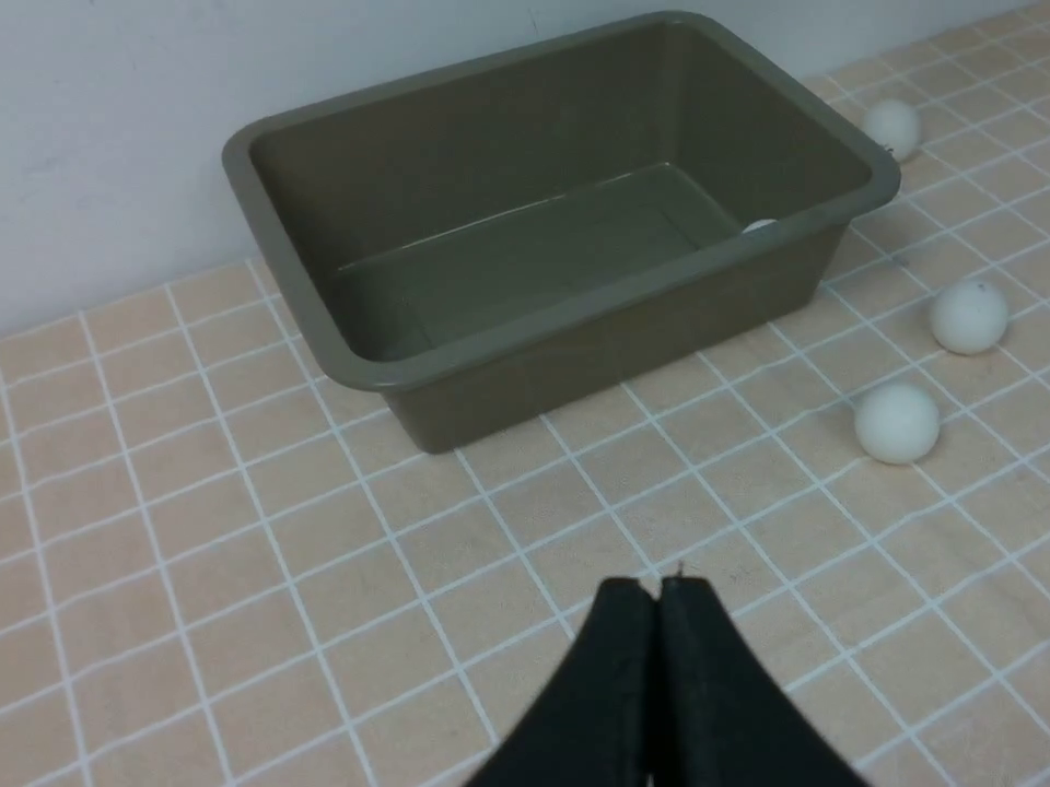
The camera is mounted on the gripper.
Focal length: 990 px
- From this photo, how wide is the white table tennis ball at (895, 417)? A rough figure will do. Tell me briefly.
- 4 cm or so.
